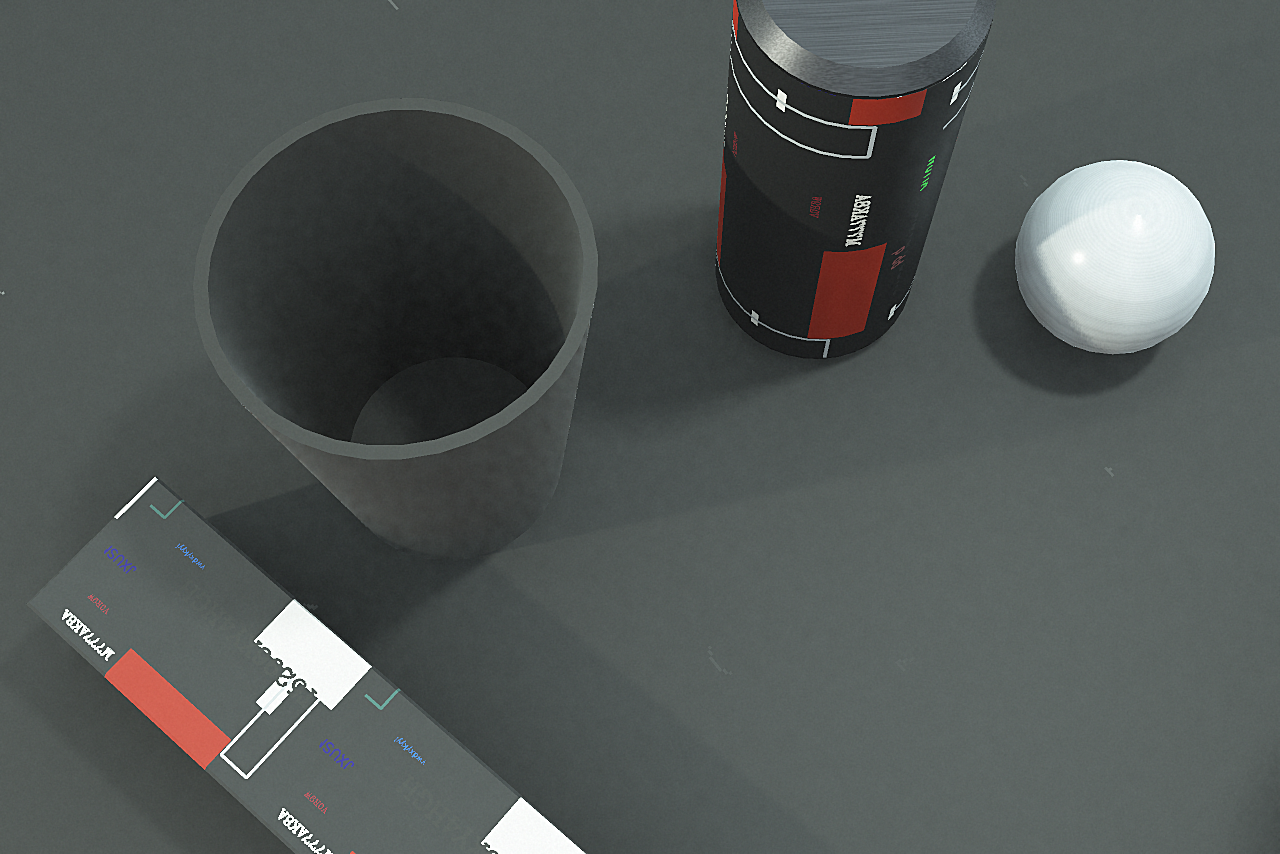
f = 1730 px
how far away is the can at <837, 160> from the camera in this shot 14.3 inches
So how far away from us is pixel <409, 521> in this picture? 15.6 inches
Give me the depth of the ball at <1115, 257>. 16.6 inches
Quick one: depth of pixel <980, 23>? 13.6 inches
Pixel <424, 774> or pixel <1259, 209>, which one's closer? pixel <424, 774>
